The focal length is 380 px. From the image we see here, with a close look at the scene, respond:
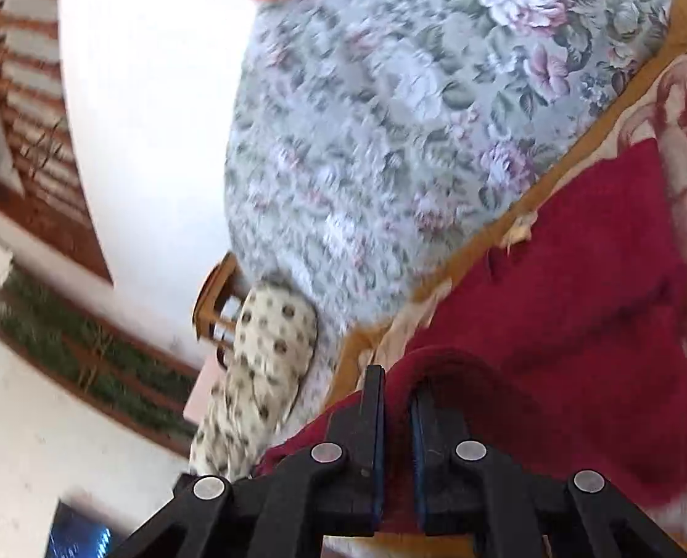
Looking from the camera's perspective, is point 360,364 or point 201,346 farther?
point 201,346

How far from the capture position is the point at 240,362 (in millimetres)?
940

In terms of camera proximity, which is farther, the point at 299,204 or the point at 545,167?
the point at 299,204

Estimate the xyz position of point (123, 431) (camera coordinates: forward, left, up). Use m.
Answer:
(1.836, 1.317, -0.877)

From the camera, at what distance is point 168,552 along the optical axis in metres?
0.052

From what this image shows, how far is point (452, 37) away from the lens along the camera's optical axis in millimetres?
425

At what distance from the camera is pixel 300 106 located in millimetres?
648

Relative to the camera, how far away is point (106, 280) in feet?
7.529

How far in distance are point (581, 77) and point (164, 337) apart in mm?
2478

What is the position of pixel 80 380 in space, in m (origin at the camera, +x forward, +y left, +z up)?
(1.877, 1.638, -0.609)

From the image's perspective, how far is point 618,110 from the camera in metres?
0.317

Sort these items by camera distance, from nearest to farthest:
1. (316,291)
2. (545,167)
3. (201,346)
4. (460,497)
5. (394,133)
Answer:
(460,497), (545,167), (394,133), (316,291), (201,346)

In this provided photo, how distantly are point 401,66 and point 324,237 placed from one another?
435mm

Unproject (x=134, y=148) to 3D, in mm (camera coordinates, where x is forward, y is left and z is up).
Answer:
(1217, 795, 481)

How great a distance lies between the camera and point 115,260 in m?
2.004

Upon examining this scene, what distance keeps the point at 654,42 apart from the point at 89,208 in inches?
87.75

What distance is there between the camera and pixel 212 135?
105.4 cm

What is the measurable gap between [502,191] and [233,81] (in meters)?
0.752

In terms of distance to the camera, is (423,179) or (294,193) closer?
(423,179)

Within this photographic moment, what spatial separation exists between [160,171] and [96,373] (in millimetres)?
1451

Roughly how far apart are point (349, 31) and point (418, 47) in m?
0.117

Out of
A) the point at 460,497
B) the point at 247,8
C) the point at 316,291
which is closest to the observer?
the point at 460,497

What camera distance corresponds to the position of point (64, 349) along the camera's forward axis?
192.5 cm
